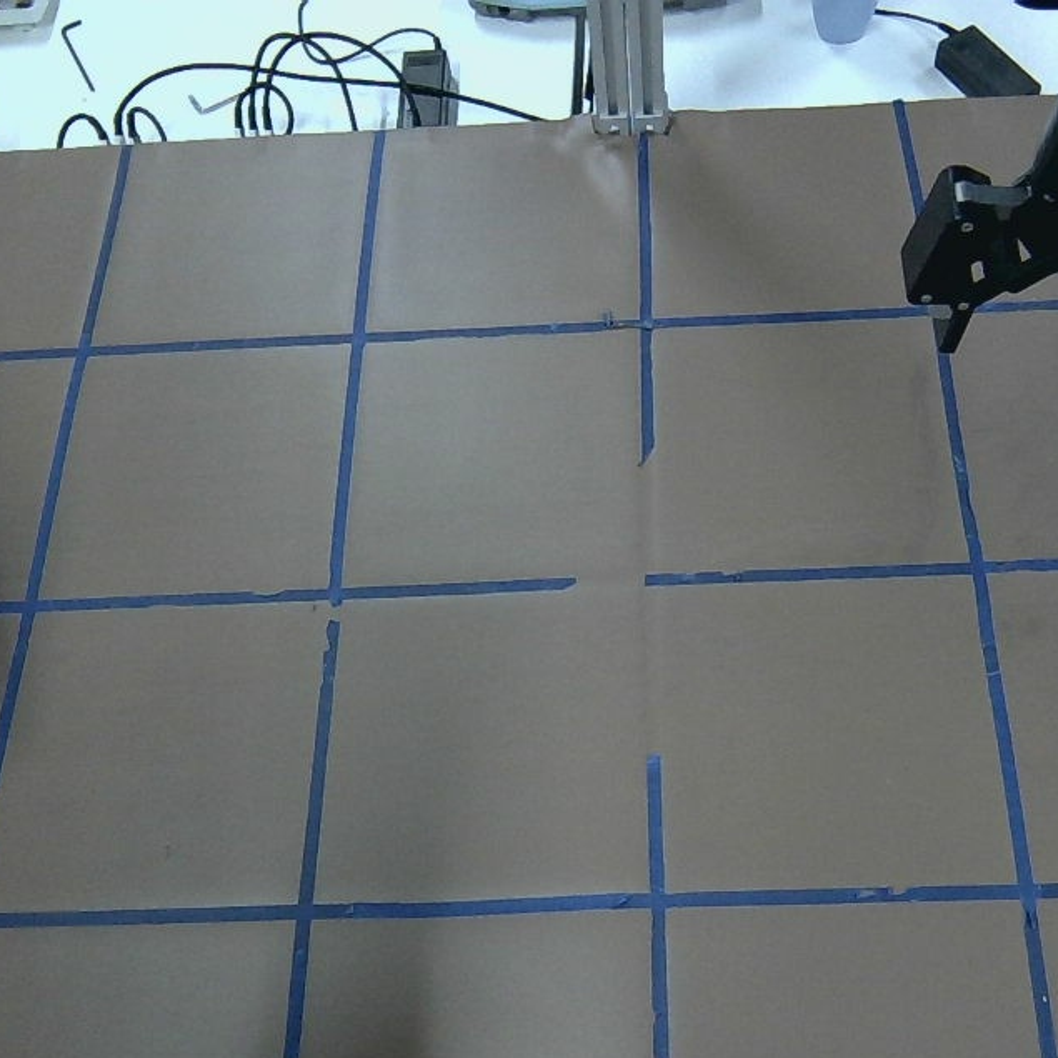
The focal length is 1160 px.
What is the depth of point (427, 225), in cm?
104.0
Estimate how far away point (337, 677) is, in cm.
86.4
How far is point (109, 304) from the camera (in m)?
1.030
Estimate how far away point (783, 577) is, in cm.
87.5
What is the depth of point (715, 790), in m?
0.814
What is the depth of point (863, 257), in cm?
99.6
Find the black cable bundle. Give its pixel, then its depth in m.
(274, 72), 1.188 m
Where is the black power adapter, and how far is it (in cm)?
(967, 57), 117.0 cm
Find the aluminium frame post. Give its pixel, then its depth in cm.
(628, 82), 101.0 cm
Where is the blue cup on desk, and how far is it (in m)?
(835, 20), 1.195 m
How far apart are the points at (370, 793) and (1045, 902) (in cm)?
46.7
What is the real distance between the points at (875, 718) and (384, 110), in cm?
82.1
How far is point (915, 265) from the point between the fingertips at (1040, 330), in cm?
8.8
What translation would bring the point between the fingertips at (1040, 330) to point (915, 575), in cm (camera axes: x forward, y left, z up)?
30.9, -1.7, -11.2
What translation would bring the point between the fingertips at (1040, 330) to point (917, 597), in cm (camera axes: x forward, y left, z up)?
30.4, -1.7, -12.8
